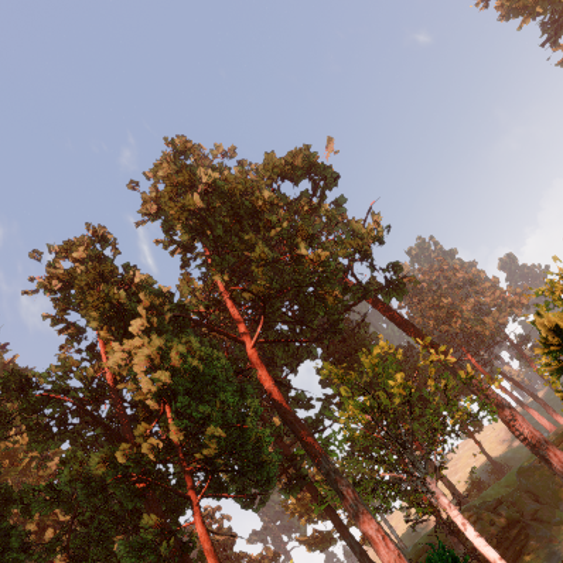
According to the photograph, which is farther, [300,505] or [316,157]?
[300,505]

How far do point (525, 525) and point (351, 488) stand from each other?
2448 cm

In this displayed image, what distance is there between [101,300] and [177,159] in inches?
785

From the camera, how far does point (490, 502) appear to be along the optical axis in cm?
3489

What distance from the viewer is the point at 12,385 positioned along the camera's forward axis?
78.5ft

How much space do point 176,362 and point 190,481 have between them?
17.5ft

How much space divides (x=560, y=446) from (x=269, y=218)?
34043mm

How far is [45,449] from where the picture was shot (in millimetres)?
27726

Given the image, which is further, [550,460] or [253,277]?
[253,277]

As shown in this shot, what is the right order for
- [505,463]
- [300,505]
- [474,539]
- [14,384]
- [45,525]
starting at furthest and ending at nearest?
1. [505,463]
2. [300,505]
3. [45,525]
4. [14,384]
5. [474,539]

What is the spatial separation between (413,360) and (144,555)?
140 feet

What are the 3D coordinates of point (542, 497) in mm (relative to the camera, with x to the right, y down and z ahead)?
(23348, 19261, 35515)

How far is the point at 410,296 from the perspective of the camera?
66324 millimetres

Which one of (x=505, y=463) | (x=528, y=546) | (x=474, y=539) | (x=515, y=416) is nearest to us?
(x=474, y=539)

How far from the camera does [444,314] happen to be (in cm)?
6003

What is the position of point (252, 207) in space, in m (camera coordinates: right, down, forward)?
(-1.76, -4.96, 33.59)

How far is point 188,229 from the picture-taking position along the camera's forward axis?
30.9 m

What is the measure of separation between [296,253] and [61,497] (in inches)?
730

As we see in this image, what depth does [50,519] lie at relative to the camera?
3797 cm

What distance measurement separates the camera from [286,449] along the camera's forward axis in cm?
3214

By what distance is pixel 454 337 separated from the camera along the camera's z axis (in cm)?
6254

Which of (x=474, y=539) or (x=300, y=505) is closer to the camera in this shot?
(x=474, y=539)

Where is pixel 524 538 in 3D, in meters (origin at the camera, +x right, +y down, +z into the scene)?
(19.94, 21.10, 32.41)
